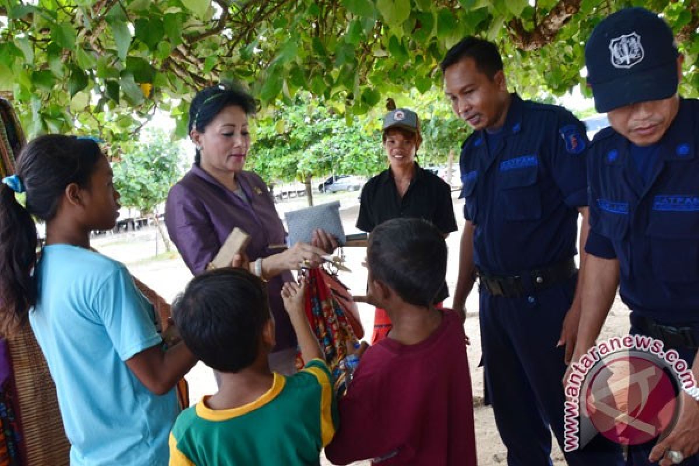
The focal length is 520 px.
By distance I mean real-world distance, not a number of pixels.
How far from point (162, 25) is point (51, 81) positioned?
556 mm

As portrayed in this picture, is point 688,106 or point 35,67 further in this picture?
point 35,67

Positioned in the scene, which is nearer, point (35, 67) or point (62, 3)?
point (35, 67)

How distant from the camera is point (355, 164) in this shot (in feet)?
50.8

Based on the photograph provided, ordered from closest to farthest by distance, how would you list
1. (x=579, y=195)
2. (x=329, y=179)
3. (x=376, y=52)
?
1. (x=579, y=195)
2. (x=376, y=52)
3. (x=329, y=179)

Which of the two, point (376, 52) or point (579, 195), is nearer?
point (579, 195)

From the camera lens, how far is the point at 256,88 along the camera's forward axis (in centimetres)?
266

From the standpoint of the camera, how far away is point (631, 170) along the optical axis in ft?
5.55

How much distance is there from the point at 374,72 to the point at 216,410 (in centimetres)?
310

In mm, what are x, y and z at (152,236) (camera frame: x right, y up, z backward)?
(-8969, -146, -23734)

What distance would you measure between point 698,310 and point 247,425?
1.36 metres

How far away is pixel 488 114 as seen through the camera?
92.1 inches

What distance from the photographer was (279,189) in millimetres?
33438

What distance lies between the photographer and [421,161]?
18047mm

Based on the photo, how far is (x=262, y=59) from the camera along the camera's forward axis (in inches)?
134

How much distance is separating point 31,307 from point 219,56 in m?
2.21

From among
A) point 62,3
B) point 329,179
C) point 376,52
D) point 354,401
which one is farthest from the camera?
point 329,179

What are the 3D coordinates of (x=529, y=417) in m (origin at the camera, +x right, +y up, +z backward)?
(0.85, -0.87, -2.47)

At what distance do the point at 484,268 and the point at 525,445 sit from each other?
87 cm

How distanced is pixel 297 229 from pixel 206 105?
70 centimetres

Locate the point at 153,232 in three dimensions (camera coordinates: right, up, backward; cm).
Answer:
(-933, 1, -2484)

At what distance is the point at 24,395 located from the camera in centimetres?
195

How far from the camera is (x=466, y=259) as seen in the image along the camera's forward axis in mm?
2701
